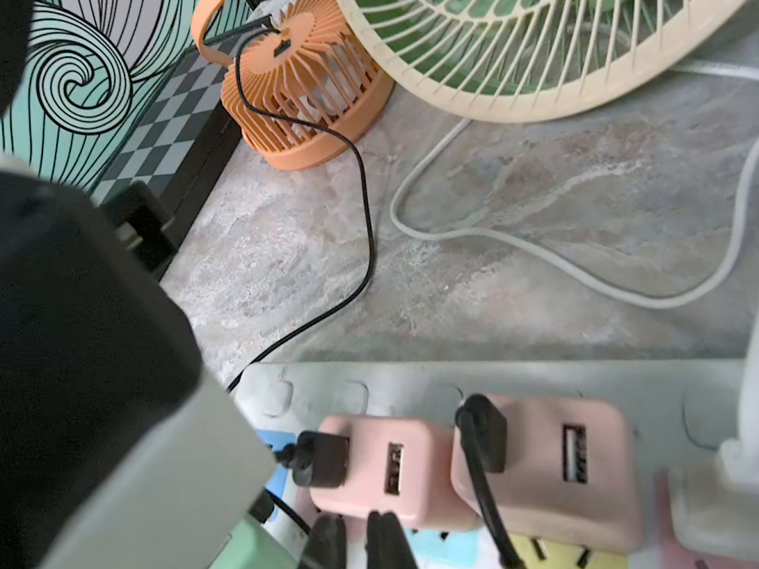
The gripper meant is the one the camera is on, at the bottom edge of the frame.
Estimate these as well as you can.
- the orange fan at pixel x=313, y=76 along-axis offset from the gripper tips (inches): 12
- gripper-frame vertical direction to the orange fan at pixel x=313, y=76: up
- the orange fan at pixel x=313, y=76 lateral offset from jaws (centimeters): left by 3
